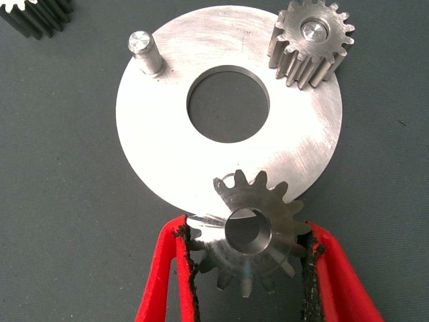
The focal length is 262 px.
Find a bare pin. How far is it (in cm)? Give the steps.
Position in the image: (145, 54)
Endpoints: (135, 32), (157, 76)
Apparent size = sqrt((157 - 135)^2 + (76 - 32)^2) = 49 px
Actual size: about 2.7 cm
Distance = focal length * actual size / apparent size = 262 * 2.7 / 49 = 14.4 cm
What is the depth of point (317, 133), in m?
0.152
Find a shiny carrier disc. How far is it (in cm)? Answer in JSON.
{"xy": [158, 147], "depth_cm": 15.1}
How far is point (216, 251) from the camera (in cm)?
8.0
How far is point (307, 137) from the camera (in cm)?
15.1
